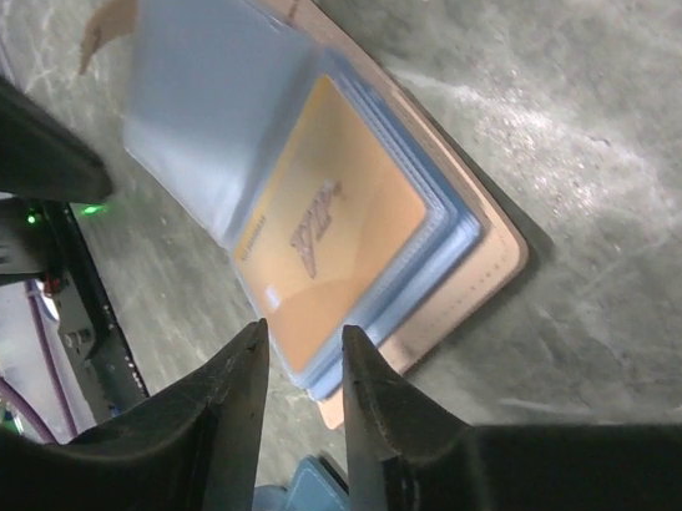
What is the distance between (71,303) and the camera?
38.4 centimetres

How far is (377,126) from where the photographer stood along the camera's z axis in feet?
0.464

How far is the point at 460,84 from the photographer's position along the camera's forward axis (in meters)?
0.135

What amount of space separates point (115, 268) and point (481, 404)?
0.852 feet

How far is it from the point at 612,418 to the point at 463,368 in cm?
4.0

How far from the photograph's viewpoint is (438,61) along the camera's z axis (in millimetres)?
138

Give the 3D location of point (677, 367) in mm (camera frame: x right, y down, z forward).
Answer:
(70, 23, 113)

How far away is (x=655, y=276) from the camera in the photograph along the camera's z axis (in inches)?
4.44

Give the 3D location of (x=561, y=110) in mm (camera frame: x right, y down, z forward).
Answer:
(48, -31, 119)

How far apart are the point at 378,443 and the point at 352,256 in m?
0.093

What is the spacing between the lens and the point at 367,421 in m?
0.080

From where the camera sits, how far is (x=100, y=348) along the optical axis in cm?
37.9

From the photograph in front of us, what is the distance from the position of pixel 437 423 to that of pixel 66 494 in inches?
2.05

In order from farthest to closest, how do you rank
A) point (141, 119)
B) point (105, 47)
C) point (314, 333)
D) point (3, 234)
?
point (105, 47)
point (141, 119)
point (314, 333)
point (3, 234)

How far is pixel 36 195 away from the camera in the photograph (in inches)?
6.16

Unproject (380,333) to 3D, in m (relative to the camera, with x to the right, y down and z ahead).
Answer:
(0.012, 0.023, 0.160)

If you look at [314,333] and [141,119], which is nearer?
[314,333]

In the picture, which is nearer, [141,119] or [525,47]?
[525,47]

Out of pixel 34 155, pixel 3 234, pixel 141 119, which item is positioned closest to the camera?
pixel 3 234

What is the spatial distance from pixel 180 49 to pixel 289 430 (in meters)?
0.155

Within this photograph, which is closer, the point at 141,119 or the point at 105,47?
the point at 141,119

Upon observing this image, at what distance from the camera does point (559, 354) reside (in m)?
0.132
